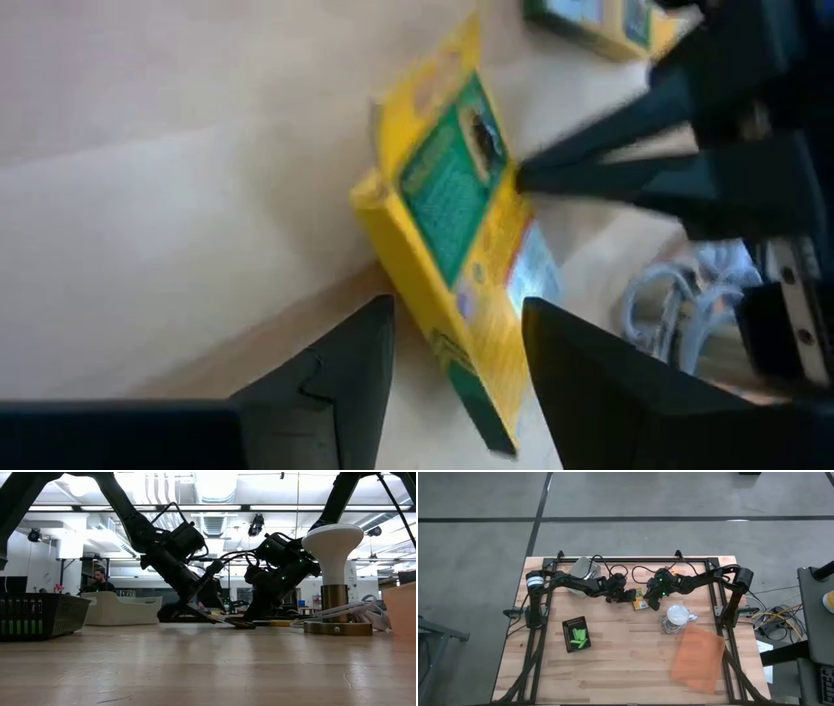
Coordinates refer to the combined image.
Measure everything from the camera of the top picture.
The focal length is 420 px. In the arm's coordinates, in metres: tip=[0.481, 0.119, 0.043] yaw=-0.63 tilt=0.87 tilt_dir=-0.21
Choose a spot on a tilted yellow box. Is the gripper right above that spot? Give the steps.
Tilted yellow box: pixel (459, 261)
Spot straight below the gripper: (459, 312)
Offset right in the picture ≈ -0.002 m
Offset up in the picture ≈ 0.013 m
Picture right, in the arm's axes = (cos(yaw), sin(yaw)) = (cos(-0.63), sin(-0.63)) = (0.808, -0.589)
Picture up, in the arm's axes = (-sin(yaw), cos(yaw)) = (0.589, 0.808)
Move = offset right × picture right + offset up × picture up = -0.002 × (0.808, -0.589) + 0.013 × (0.589, 0.808) = (0.006, 0.012) m
Target = tip + move = (0.481, 0.119) + (0.006, 0.012) = (0.487, 0.131) m
Length of the move = √(0.006² + 0.012²) = 0.013 m
Lined up (within 0.02 m)? 0.013 < 0.02, so yes
